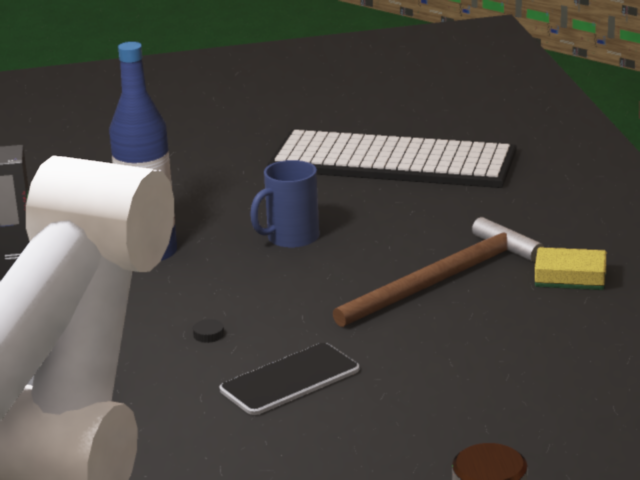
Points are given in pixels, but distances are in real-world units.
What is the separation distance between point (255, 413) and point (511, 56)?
3.875 feet

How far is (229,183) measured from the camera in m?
2.535

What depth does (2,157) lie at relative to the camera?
6.863 ft

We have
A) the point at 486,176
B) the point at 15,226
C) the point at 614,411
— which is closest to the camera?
the point at 614,411

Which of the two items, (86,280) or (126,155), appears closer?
(86,280)

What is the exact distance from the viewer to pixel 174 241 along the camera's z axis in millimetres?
2336

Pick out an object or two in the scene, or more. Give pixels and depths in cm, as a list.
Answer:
- hammer (441, 270): 222.3 cm
- cap (208, 331): 212.4 cm

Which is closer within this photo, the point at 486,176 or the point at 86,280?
the point at 86,280

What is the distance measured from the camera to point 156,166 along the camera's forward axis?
2.262 m

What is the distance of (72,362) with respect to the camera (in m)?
1.648

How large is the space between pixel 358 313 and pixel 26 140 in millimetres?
809

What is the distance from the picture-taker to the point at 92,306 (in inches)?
64.99

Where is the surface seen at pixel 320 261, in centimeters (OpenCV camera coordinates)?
(0.1, 2.9, 230.3)

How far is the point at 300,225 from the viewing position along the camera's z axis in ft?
7.643

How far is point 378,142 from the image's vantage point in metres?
2.604

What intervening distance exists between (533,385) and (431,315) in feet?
0.676

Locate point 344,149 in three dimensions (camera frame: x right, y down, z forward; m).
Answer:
(0.037, -0.138, 2.586)

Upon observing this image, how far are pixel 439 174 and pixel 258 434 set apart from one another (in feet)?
2.275
